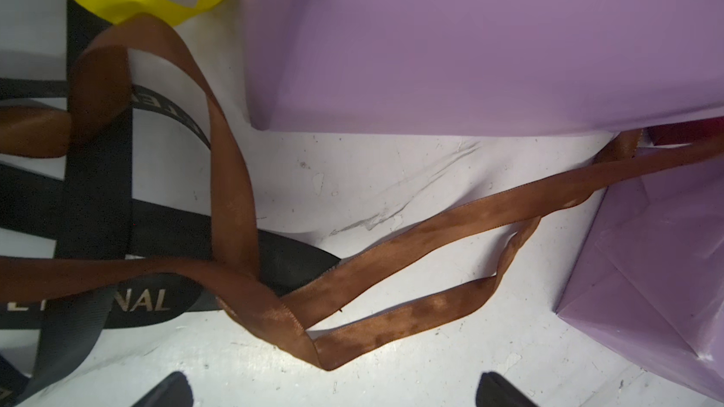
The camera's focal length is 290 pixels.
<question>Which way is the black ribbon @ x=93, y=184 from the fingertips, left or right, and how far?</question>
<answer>Close to 11.0 cm to the left.</answer>
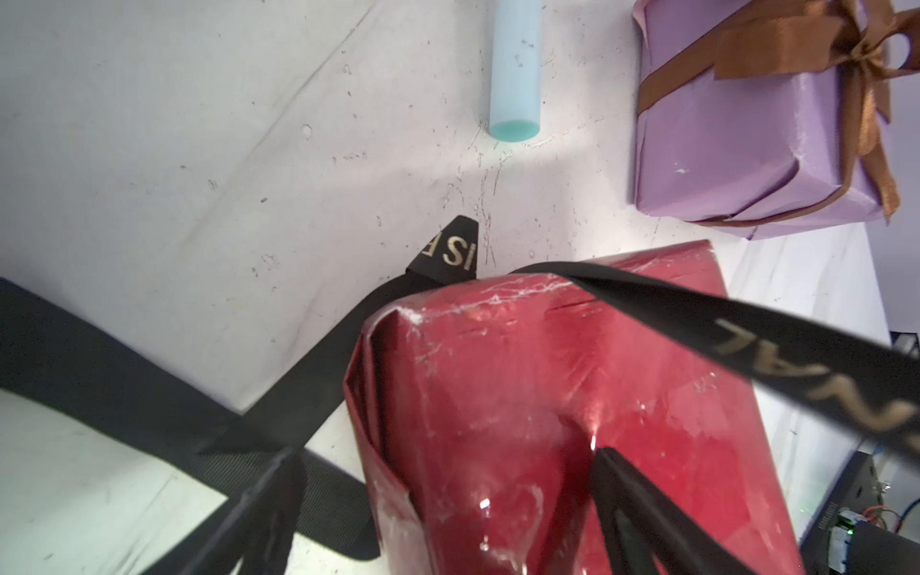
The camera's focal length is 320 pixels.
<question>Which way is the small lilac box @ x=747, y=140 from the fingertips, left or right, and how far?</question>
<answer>Close to 14.7 cm to the right.</answer>
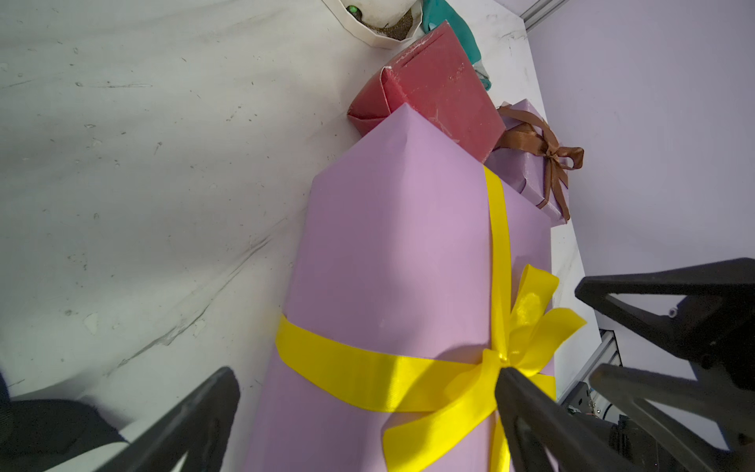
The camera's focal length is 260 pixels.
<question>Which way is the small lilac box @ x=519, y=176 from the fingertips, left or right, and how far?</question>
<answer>Close to 18.6 cm to the right.</answer>
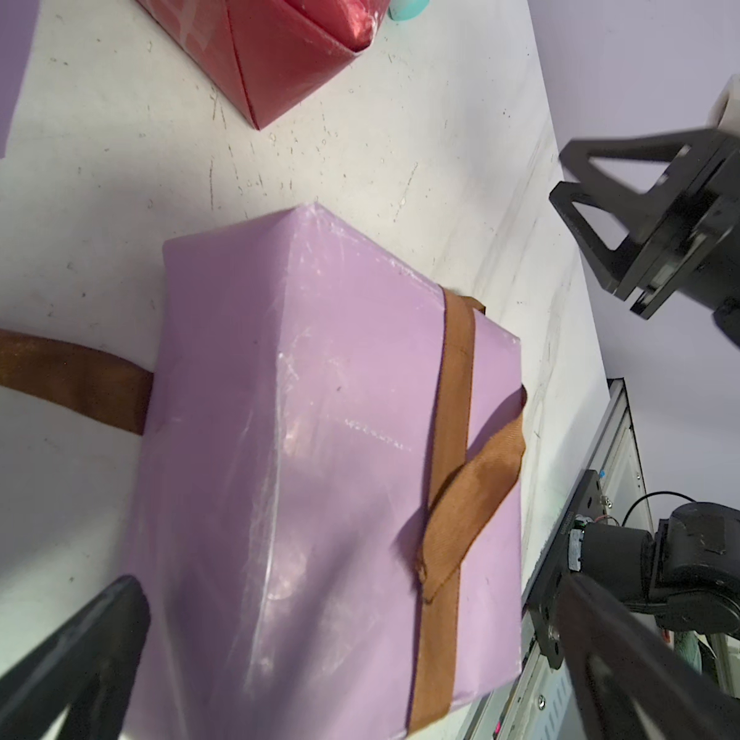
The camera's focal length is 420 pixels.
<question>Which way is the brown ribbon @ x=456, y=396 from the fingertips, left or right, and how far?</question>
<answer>Close to 3.2 cm to the right.</answer>
